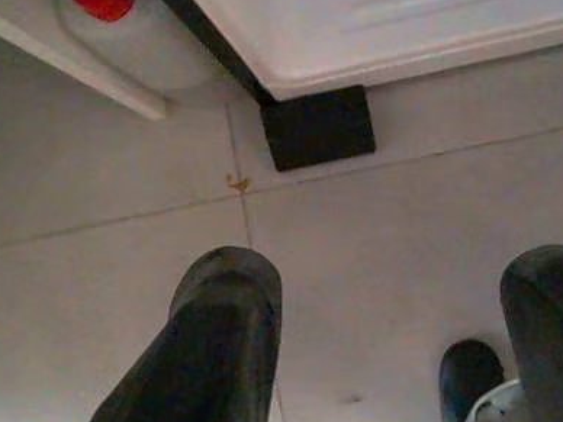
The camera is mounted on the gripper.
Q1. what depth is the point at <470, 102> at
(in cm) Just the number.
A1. 61.8

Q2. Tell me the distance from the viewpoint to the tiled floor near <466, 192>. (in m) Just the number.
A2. 0.614

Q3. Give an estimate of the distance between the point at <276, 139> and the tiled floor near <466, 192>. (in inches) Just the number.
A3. 8.2

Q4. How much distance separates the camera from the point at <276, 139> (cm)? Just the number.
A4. 63.3

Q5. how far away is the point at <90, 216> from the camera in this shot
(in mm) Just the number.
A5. 709

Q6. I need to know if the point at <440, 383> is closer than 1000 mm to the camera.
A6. Yep

